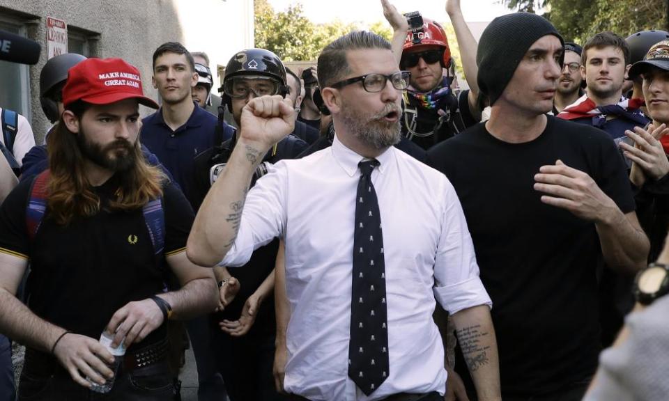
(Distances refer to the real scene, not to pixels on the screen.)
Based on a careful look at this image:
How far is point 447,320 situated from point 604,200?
1.19 m

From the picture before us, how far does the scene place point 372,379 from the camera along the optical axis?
9.76 ft

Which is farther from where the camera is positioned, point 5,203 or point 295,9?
point 295,9

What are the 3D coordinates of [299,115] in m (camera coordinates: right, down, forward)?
(-0.38, -0.92, 9.27)

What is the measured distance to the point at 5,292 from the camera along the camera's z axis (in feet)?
11.0

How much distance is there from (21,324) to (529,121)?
2.23 metres

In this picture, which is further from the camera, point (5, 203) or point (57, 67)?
point (57, 67)

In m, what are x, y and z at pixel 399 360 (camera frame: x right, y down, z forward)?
(0.23, 0.57, 3.04)

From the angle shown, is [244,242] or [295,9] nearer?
[244,242]

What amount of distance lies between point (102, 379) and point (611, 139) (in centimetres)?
228

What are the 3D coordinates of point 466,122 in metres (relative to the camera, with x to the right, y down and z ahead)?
(0.80, -0.47, 5.18)

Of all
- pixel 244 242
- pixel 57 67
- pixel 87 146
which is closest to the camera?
pixel 244 242

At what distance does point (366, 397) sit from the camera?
3.03 m

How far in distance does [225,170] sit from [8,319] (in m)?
1.14

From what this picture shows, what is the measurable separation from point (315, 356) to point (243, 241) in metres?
0.50

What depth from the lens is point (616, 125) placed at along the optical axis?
5406 millimetres

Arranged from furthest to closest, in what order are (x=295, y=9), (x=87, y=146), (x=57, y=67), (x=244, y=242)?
(x=295, y=9) > (x=57, y=67) > (x=87, y=146) > (x=244, y=242)

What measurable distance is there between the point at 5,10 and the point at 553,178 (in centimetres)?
782

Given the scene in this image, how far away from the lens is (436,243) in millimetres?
3215

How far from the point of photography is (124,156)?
11.8 feet

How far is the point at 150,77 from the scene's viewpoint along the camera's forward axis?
45.2 feet

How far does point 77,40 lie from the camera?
38.1 feet

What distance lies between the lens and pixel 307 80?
357 inches
